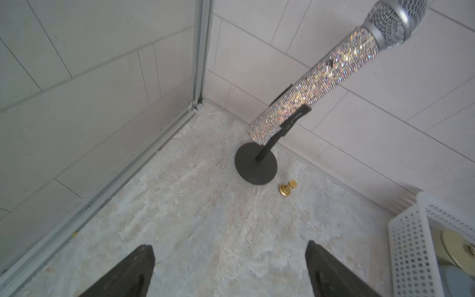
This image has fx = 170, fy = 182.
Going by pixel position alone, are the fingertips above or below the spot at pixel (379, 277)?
The fingertips appear above the spot at pixel (379, 277) in the image.
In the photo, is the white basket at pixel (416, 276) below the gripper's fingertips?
Yes.
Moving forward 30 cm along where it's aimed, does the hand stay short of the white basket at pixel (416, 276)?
No.
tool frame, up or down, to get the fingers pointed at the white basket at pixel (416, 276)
You'd move down.
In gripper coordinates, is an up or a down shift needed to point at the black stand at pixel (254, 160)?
The gripper should go down.
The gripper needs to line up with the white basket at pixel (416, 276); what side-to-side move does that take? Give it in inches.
13.6 in to the right.
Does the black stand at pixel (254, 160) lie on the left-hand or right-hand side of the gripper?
My answer: right.
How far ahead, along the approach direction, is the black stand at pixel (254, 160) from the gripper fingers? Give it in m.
The black stand at pixel (254, 160): 0.296 m.
